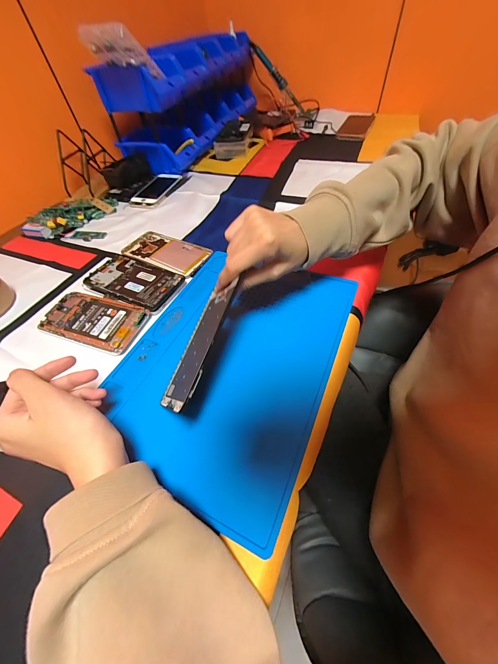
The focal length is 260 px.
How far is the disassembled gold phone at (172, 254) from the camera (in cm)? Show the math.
Opposite edges: (121, 250), (212, 253)
True span across the line of sight ~ 15.4 cm
Apparent span = sqrt((212 - 121)**2 + (253 - 250)**2) = 91 px
Depth = focal length * true span / apparent span = 260 * 15.4 / 91 = 44.0 cm
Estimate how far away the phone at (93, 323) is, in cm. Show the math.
Opposite edges: (51, 308), (136, 334)
True span across the line of sight ~ 11.9 cm
Apparent span = sqrt((136 - 51)**2 + (334 - 308)**2) = 89 px
Depth = focal length * true span / apparent span = 260 * 11.9 / 89 = 34.8 cm
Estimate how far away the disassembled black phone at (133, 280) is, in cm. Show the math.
Opposite edges: (84, 284), (183, 278)
True span across the line of sight ~ 15.0 cm
Apparent span = sqrt((183 - 84)**2 + (284 - 278)**2) = 99 px
Depth = focal length * true span / apparent span = 260 * 15.0 / 99 = 39.4 cm
